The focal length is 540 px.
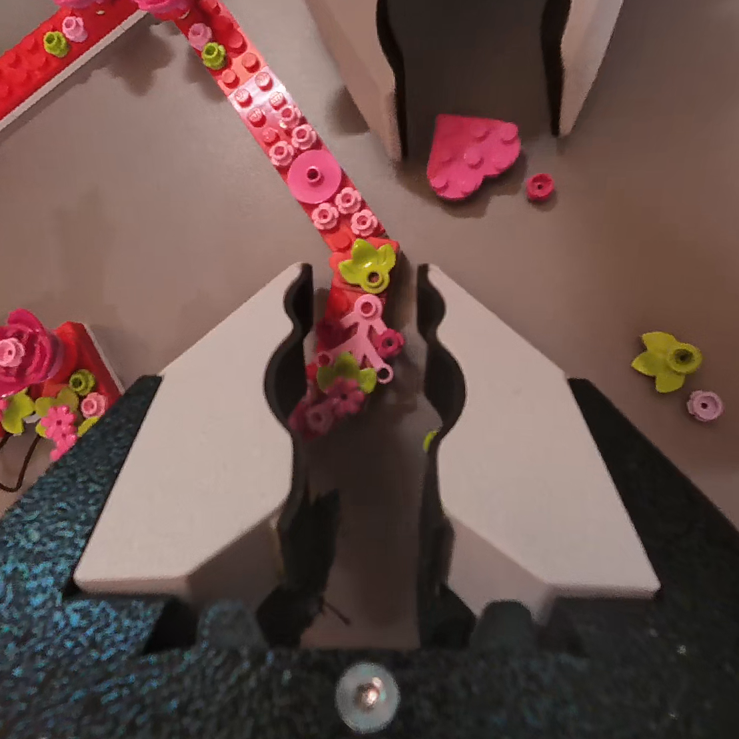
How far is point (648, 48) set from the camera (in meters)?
0.144

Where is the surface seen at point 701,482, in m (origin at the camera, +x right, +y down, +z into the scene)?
(0.084, 0.027, 0.141)

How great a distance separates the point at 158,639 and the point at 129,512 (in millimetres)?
17

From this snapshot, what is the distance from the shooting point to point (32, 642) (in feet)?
0.195

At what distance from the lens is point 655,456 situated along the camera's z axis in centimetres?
8.2

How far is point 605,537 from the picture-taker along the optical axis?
71mm

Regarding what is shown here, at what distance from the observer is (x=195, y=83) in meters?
0.167

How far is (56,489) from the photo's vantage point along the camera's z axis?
75mm

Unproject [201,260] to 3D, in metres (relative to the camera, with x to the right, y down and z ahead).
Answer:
(-0.053, -0.036, 0.165)

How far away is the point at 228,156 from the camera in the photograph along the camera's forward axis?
0.164m

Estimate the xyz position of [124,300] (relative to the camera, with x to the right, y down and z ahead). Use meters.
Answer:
(-0.078, -0.023, 0.169)

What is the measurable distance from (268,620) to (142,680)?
112 mm

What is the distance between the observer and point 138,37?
0.559ft

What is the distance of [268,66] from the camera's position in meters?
0.163
